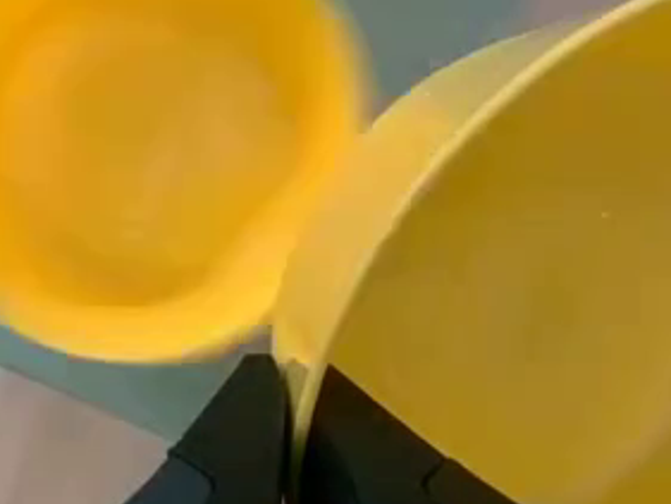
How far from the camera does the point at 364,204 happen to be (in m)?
0.102

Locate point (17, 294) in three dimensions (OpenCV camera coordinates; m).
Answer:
(-0.088, 0.012, 0.204)

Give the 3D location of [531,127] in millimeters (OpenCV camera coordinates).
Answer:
(31, -20, 130)

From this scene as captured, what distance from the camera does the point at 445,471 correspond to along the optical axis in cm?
7.4

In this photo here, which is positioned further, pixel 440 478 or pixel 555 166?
pixel 555 166

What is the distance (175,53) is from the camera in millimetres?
232

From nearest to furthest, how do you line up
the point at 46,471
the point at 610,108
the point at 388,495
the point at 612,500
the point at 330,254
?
the point at 388,495 < the point at 330,254 < the point at 610,108 < the point at 612,500 < the point at 46,471

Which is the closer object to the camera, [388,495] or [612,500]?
[388,495]

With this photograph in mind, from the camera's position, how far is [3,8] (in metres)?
0.209

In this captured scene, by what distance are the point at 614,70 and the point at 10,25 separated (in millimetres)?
165

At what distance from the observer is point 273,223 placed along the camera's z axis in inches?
8.99

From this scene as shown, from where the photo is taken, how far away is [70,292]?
215mm

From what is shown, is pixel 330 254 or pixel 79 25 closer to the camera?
pixel 330 254

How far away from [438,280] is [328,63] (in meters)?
0.104

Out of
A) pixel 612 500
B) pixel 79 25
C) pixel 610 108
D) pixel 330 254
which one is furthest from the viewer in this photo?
pixel 79 25

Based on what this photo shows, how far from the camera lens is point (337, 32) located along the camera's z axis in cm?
21.8

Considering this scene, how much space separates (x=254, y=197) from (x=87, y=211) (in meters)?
0.051

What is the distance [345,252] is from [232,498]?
0.040 metres

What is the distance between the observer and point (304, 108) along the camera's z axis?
23.0 cm

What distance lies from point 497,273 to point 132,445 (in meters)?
0.312

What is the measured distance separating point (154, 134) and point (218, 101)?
2.2 cm

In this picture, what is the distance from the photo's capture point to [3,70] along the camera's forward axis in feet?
0.708

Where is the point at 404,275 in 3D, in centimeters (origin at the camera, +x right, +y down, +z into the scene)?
(1.1, 0.4, 13.4)
